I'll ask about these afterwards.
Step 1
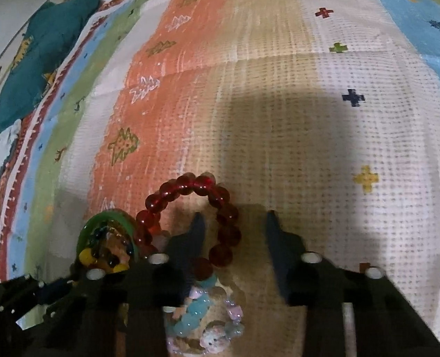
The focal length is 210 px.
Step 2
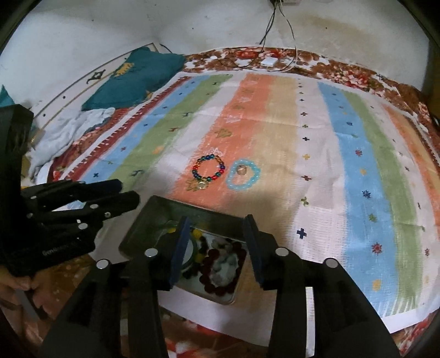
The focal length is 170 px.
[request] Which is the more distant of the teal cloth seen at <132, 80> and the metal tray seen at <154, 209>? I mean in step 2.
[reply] The teal cloth
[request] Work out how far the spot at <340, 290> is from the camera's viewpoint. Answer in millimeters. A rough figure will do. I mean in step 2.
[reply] 47 mm
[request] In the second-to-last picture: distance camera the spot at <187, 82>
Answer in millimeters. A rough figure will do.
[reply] 178 mm
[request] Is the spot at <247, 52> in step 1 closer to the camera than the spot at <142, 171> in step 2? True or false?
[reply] True
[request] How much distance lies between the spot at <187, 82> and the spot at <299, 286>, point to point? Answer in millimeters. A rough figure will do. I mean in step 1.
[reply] 178 mm
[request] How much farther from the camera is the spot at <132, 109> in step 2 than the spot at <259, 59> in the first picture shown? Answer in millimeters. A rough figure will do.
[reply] 443 mm
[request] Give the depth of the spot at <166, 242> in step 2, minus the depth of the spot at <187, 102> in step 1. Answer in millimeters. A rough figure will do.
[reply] -86 mm
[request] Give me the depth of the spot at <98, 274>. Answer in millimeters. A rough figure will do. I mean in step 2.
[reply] 54 mm
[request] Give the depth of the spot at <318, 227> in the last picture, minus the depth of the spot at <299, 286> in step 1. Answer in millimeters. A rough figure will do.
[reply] 143 mm
